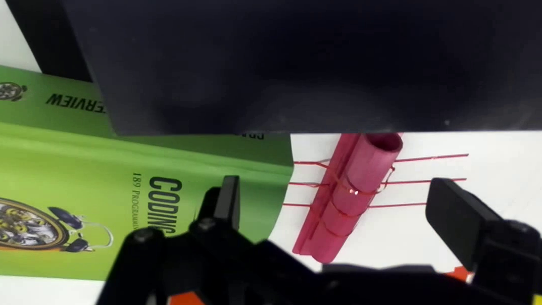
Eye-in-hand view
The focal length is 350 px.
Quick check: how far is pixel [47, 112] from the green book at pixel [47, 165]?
2.8 cm
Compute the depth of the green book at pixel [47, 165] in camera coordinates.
18.0 cm
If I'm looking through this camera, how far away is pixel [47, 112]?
17.4 cm
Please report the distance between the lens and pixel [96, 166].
18.2 cm
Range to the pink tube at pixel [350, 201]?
26.0 cm
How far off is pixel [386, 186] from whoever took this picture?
29.2 cm
